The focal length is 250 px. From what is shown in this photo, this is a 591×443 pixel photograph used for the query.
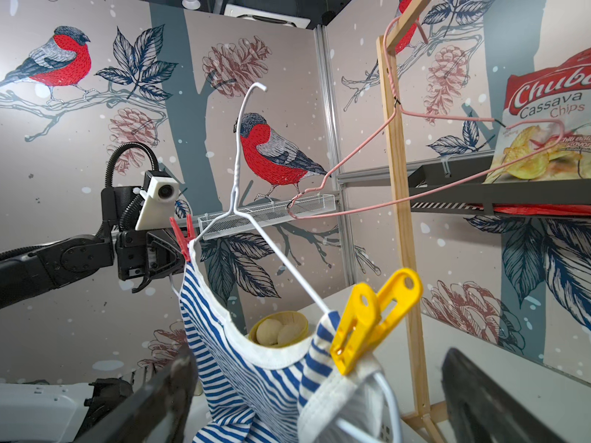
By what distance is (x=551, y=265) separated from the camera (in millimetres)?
479

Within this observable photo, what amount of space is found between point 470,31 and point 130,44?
0.85m

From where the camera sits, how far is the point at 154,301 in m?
0.77

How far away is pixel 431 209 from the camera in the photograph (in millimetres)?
522

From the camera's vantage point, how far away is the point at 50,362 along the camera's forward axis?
684mm

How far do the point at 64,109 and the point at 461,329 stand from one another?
1158mm

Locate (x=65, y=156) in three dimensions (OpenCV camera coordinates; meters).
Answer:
(-0.564, -0.151, 0.667)

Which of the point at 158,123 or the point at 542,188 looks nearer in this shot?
the point at 542,188

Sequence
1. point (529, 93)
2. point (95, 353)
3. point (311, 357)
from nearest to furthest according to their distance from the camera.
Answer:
1. point (311, 357)
2. point (529, 93)
3. point (95, 353)

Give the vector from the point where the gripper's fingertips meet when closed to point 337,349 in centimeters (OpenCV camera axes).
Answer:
(0.9, 0.3, 1.4)

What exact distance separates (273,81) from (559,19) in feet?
2.41

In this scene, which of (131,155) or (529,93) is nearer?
(529,93)

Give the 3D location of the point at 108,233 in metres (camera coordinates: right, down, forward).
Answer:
(-0.294, 0.018, 0.425)

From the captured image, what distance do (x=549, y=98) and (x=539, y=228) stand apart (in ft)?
0.85

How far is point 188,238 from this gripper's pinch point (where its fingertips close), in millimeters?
281

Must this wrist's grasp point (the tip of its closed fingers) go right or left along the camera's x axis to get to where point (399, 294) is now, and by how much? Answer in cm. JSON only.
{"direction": "right", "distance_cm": 3.1}

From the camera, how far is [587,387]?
410 millimetres

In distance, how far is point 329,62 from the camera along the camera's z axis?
36.41 inches

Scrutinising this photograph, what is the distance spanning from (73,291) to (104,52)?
0.58 metres

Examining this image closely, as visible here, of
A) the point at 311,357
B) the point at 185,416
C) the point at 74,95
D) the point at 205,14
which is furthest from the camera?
the point at 205,14

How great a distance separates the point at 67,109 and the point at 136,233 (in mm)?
517

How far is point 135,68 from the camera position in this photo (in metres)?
0.71

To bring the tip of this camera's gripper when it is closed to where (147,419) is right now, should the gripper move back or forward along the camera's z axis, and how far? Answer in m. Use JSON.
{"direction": "back", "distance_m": 0.018}

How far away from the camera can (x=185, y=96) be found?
76.6 centimetres

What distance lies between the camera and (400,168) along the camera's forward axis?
1.249ft

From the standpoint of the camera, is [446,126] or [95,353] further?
[95,353]

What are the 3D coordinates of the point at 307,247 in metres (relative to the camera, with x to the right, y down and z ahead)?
(0.052, 0.093, 0.978)
